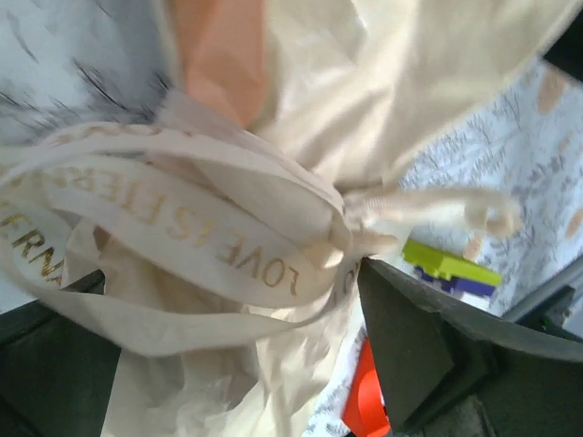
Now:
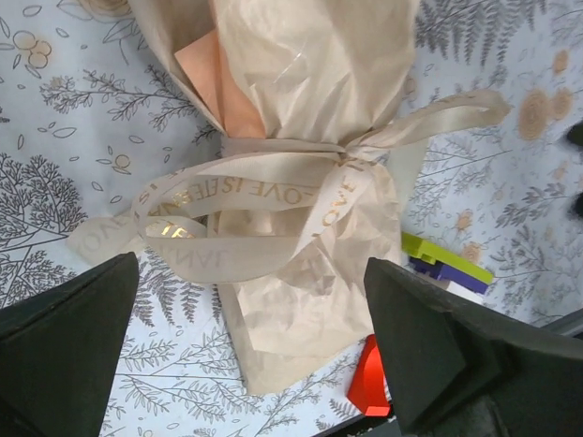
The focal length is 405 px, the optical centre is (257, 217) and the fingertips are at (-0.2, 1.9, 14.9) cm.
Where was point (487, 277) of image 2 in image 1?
[495, 278]
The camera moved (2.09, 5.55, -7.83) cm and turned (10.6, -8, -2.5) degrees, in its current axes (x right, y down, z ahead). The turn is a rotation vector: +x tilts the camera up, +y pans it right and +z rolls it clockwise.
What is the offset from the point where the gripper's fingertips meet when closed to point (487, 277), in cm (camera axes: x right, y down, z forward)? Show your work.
Match in image 1: (495, 278)
Lens distortion: small
With the camera's turn undone = (495, 278) rotated by (-10.6, 8, 2.5) degrees = (589, 382)
Parallax in y = 382 − 277 = 105 px
Pixels from centre = 382 − 217 = 165 px
Depth = (focal length × move down − pixels from centre × move ahead) ÷ parallax = (405 × 5.55 − 165 × (-7.83)) ÷ 105 = (2247.75 − (-1291.95)) ÷ 105 = 3539.7 ÷ 105 = 33.7 cm
Right of the camera ≈ 19.4 cm
Down from the camera ≈ 5.0 cm
From the fingertips = (right, down, depth) − fingertips = (19.4, 5.0, 33.7) − (-0.2, 1.9, 14.9) = (19.6, 3.1, 18.8) cm
Between the fingers? no
